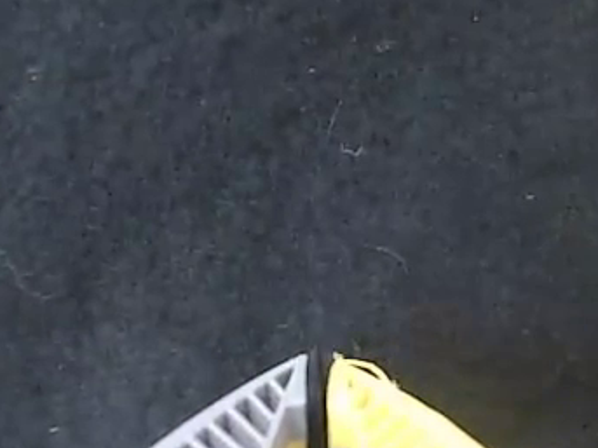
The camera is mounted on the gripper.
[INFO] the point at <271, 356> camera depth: 0.14 m
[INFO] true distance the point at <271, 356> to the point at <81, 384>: 0.03 m
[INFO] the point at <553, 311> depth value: 0.14 m
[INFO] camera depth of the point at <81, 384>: 0.15 m
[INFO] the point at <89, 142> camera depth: 0.15 m
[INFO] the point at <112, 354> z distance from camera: 0.15 m
